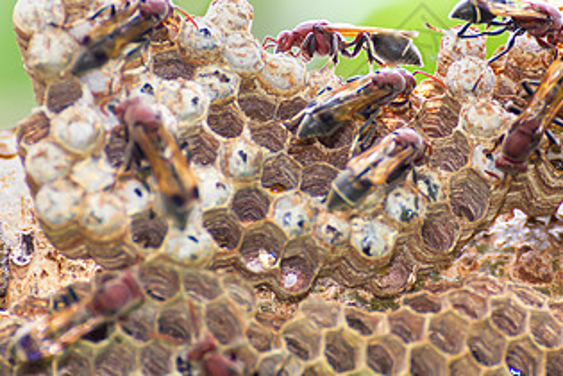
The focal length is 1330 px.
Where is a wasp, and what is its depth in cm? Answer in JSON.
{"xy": [338, 47], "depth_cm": 11.8}
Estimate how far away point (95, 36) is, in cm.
9.4
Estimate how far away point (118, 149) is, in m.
0.095
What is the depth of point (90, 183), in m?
0.091
